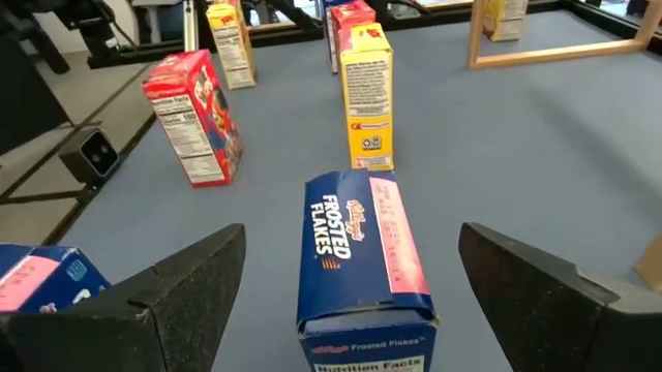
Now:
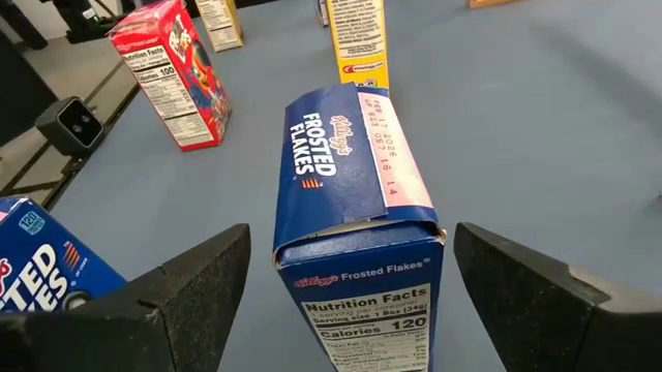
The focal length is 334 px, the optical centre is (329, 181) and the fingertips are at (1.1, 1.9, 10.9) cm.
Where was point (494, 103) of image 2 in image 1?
[490, 163]
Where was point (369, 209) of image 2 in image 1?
[378, 294]
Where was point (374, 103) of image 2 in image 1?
[384, 189]
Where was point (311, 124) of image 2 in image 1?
[330, 206]
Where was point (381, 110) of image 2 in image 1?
[389, 196]
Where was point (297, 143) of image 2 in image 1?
[317, 222]
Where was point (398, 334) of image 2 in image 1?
out of view
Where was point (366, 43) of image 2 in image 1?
[374, 106]
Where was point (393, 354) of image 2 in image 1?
out of view
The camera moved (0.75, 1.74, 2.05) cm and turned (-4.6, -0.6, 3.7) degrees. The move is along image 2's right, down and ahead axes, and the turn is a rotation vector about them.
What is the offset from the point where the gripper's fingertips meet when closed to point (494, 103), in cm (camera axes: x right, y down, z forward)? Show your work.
In image 1: (490, 163)
Lens distortion: small
Corrected for the turn = (490, 163) rotated by (4.6, 0.6, -3.7) degrees = (493, 125)
Parallax in y = 125 - 103 = 22 px
Pixels from centre = 125 - 181 = -56 px
Depth = (focal length × move down - pixels from centre × move ahead) / parallax = (334 × 1.74 - (-56) × 2.05) / 22 = (581.16 - (-114.8)) / 22 = 695.96 / 22 = 31.6 cm
Right of the camera ≈ 15.8 cm
Down from the camera ≈ -7.5 cm
Offset = (right, down, depth) - fingertips = (15.8, -7.5, 31.6) - (1.1, 1.9, 10.9) = (14.7, -9.4, 20.7) cm
Between the fingers? no
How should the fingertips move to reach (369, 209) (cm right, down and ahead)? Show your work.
In image 1: (378, 294)
Lens distortion: small
Corrected for the turn = (378, 294) rotated by (4.6, 0.6, -3.7) degrees = (387, 262)
Parallax in y = 262 - 209 = 53 px
Pixels from centre = 262 - 181 = 81 px
Depth = (focal length × move down - pixels from centre × move ahead) / parallax = (334 × 1.74 - 81 × 2.05) / 53 = (581.16 - 166.05) / 53 = 415.11 / 53 = 7.8 cm
Right of the camera = (x - centre x) × depth / focal length = (369 - 329) × 7.8 / 334 = 0.9 cm
Down from the camera = (y - centre y) × depth / focal length = (209 - 181) × 7.8 / 334 = 0.7 cm
Offset = (right, down, depth) - fingertips = (0.9, 0.7, 7.8) - (1.1, 1.9, 10.9) = (-0.2, -1.2, -3.1) cm
Between the fingers? no
